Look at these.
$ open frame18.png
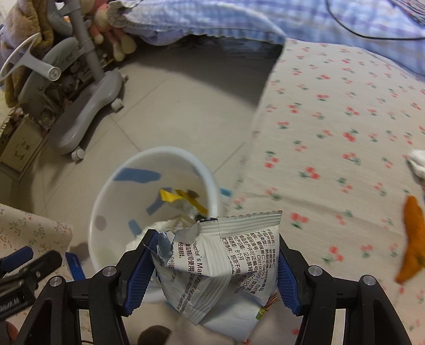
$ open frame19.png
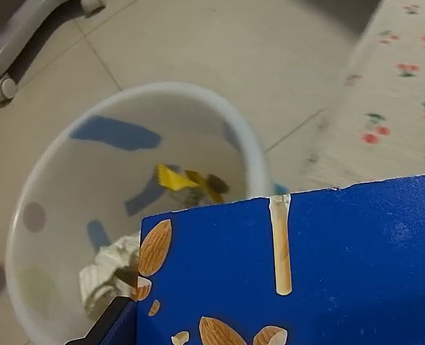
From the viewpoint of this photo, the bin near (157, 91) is 9 inches away.
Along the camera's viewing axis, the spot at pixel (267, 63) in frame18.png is 29 inches out.
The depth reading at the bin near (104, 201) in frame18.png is 9 inches.
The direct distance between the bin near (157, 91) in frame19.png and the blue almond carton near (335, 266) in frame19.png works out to 7 inches.
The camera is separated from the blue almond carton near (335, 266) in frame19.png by 3 inches.
